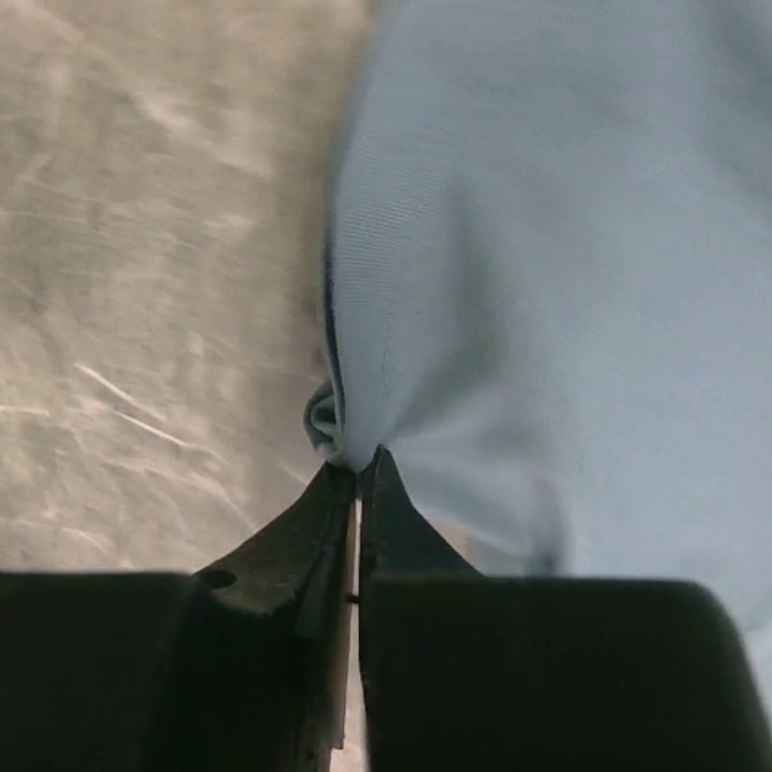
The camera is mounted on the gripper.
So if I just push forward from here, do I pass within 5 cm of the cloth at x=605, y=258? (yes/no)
no
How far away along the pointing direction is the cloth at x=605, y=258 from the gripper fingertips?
1.0 in
